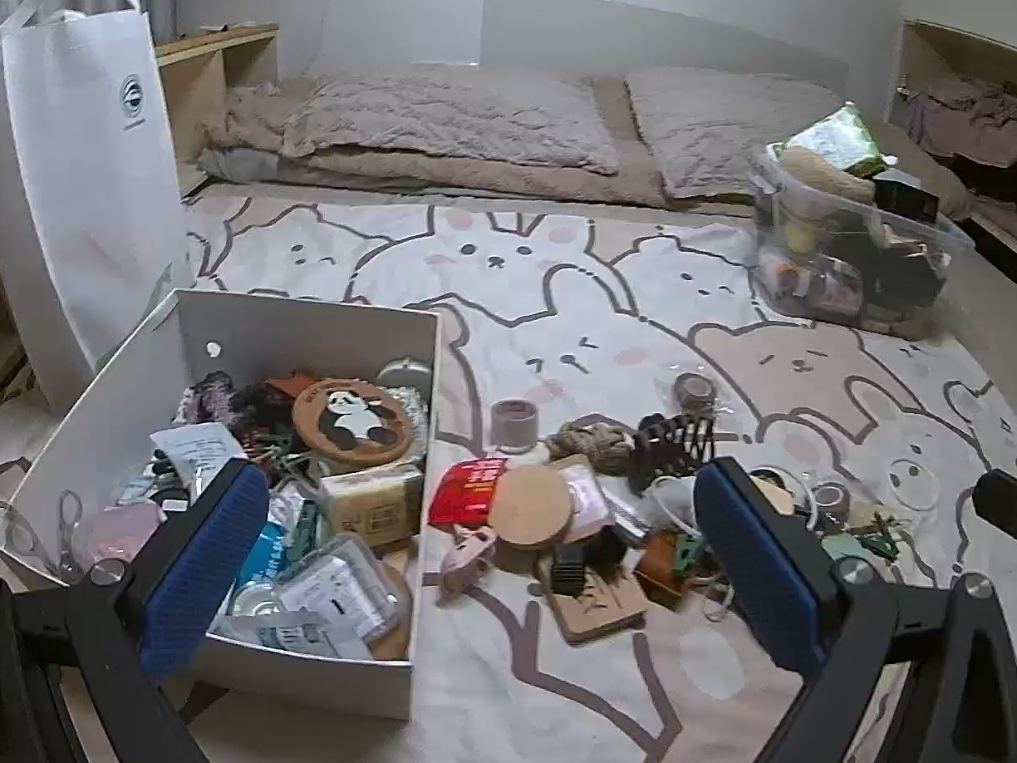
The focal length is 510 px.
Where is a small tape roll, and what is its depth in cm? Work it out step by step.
Pixel: (513, 422)
Endpoints: (514, 399), (514, 454)
Span in the image = 454 − 399 = 55 px
Real span ≈ 5.2 cm
Depth = focal length × real span / span in the image = 510 × 5.2 / 55 = 48.2 cm
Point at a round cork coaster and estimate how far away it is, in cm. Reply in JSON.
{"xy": [533, 505], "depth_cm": 36.3}
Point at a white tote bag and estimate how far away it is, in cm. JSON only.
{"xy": [76, 179], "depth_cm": 34.0}
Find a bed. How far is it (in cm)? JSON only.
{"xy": [566, 703], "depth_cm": 25.6}
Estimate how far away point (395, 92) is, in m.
0.955
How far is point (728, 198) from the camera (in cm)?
96.9
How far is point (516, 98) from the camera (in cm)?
103.8
